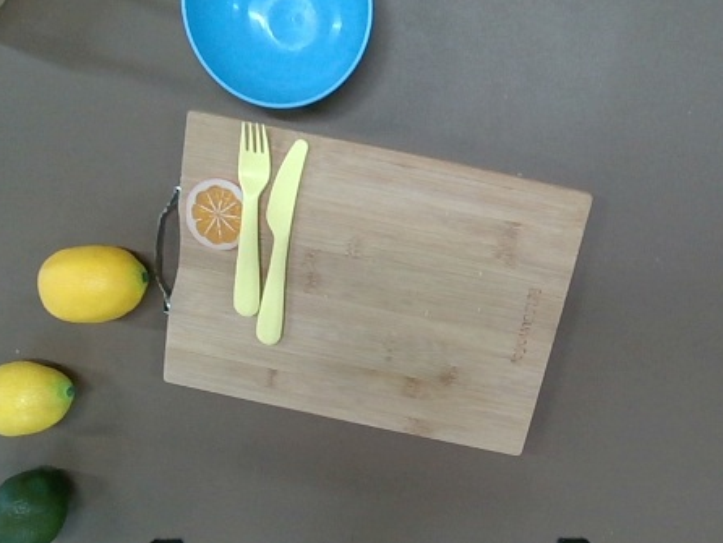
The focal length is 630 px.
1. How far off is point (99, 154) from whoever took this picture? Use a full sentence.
Looking through the camera, point (99, 154) is about 54.6 cm away.
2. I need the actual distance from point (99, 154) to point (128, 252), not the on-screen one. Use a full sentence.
The distance from point (99, 154) to point (128, 252) is 8.3 cm.
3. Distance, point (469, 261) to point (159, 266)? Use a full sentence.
The real-world distance between point (469, 261) and point (159, 266) is approximately 26.6 cm.
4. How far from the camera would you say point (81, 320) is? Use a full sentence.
Along the camera's viewing axis, point (81, 320) is 52.7 cm out.
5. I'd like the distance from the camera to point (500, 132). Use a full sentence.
Point (500, 132) sits 50.2 cm from the camera.
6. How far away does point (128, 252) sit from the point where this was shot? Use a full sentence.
The distance between the camera and point (128, 252) comes out to 56.0 cm.
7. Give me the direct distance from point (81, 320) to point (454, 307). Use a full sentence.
In the real scene, point (81, 320) and point (454, 307) are separated by 30.6 cm, point to point.
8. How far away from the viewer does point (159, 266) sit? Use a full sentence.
Judging by eye, point (159, 266) is 55.8 cm from the camera.
